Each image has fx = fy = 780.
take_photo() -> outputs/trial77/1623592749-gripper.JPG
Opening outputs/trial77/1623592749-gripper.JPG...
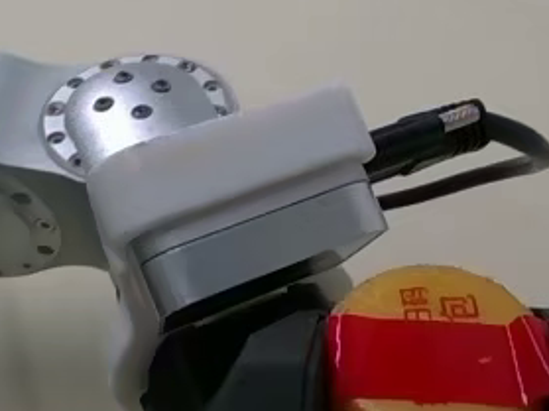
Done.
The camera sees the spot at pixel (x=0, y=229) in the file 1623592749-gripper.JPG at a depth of 23.5 cm.
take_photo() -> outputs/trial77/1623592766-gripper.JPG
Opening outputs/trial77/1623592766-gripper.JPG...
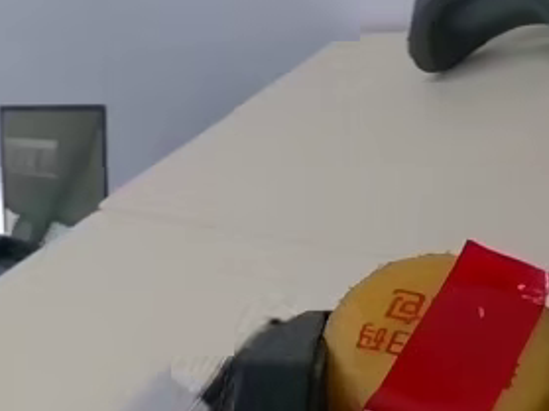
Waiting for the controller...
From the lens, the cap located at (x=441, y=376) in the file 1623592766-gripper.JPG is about 7.8 cm away.
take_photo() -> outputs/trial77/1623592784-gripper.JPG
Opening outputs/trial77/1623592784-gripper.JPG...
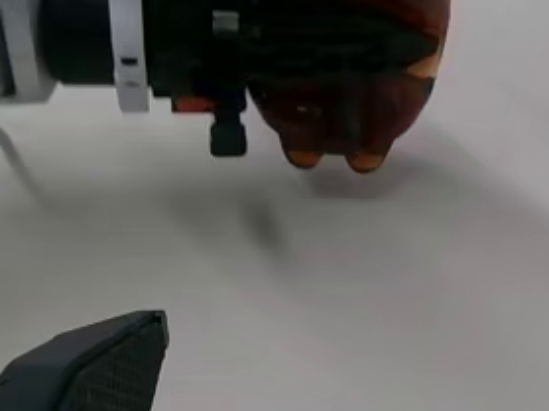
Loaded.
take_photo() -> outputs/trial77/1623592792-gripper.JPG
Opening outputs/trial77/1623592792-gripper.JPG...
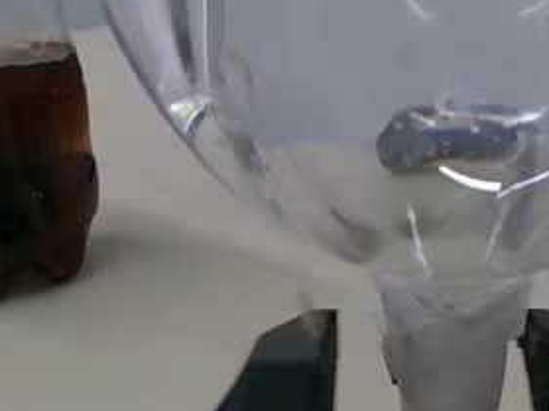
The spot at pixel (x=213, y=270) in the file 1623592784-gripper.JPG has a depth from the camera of 30.7 cm.
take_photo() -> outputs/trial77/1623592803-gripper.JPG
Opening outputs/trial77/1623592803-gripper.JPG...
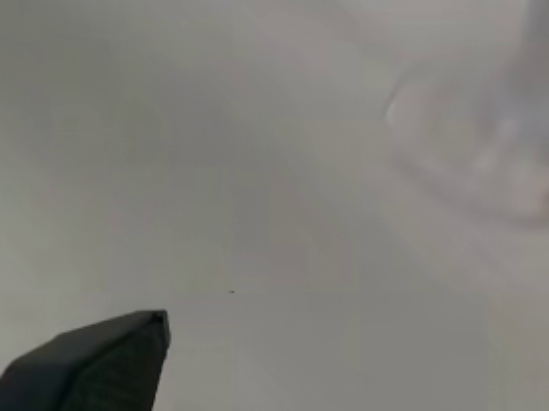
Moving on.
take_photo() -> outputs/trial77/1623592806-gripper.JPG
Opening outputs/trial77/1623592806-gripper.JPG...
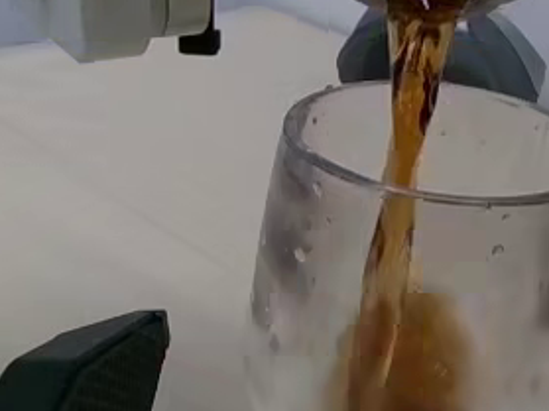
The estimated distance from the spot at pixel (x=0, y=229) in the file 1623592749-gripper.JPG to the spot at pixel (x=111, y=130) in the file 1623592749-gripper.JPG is 5.7 cm.
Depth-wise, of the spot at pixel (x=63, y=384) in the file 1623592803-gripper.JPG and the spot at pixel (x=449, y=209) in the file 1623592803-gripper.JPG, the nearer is the spot at pixel (x=63, y=384) in the file 1623592803-gripper.JPG.
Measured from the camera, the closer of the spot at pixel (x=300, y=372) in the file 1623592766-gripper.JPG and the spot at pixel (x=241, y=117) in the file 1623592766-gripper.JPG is the spot at pixel (x=300, y=372) in the file 1623592766-gripper.JPG.
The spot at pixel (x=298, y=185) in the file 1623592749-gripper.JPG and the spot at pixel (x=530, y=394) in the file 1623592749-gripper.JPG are 6.6 cm apart.
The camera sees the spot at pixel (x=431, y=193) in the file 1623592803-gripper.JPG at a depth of 18.8 cm.
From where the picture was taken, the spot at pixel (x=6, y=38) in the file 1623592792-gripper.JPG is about 28.4 cm away.
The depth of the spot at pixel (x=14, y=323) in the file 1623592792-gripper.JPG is 28.3 cm.
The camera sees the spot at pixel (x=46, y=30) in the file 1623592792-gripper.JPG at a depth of 29.3 cm.
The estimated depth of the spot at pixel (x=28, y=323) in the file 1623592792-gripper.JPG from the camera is 28.3 cm.
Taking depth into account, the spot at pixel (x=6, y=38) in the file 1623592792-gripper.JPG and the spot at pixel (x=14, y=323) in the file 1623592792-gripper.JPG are 10.1 cm apart.
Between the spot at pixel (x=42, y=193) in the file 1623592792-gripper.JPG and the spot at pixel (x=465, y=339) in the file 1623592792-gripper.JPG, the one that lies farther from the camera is the spot at pixel (x=42, y=193) in the file 1623592792-gripper.JPG.
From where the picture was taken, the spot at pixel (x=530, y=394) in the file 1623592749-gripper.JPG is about 8.1 cm away.
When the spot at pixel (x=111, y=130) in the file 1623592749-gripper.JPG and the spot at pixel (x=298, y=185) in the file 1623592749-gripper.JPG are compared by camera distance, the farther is the spot at pixel (x=111, y=130) in the file 1623592749-gripper.JPG.
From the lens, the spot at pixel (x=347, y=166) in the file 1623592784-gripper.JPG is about 35.1 cm away.
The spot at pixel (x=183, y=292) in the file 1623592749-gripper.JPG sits 13.5 cm from the camera.
